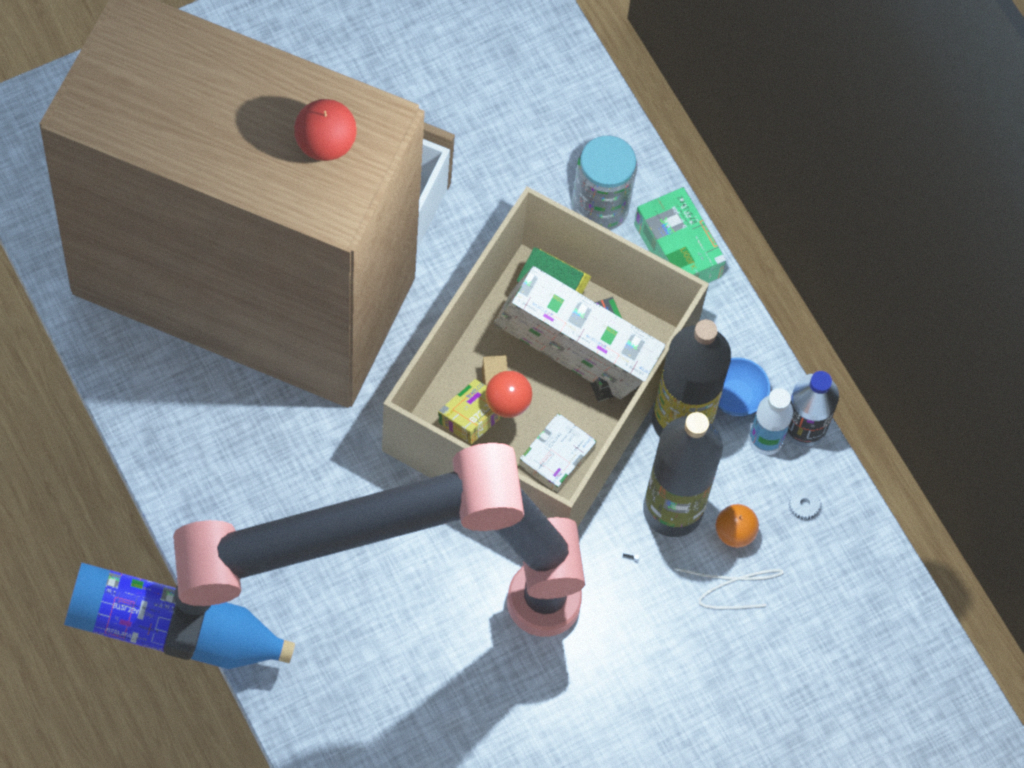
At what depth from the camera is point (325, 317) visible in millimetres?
4030

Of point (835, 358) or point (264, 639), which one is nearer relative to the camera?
point (264, 639)

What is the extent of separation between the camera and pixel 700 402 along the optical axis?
413.2 centimetres

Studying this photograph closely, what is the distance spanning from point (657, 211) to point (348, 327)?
1.913 ft

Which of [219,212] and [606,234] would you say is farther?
[606,234]

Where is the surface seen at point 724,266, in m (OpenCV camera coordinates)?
(0.314, -0.174, 4.363)

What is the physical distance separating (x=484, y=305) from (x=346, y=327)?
1.229ft

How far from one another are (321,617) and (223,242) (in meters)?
0.56

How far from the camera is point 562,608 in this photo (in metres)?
4.13

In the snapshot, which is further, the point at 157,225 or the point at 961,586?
the point at 961,586

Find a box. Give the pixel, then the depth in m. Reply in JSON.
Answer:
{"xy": [468, 413], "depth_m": 4.188}

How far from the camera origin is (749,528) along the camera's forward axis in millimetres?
4179

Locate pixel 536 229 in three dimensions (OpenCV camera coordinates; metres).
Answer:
(0.036, -0.227, 4.332)

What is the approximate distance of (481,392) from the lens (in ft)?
13.83

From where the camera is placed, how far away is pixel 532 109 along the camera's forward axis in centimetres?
449.6

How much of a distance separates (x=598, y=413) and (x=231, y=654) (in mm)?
661

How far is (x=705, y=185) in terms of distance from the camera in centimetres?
522.9

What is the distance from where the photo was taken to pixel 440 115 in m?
4.48
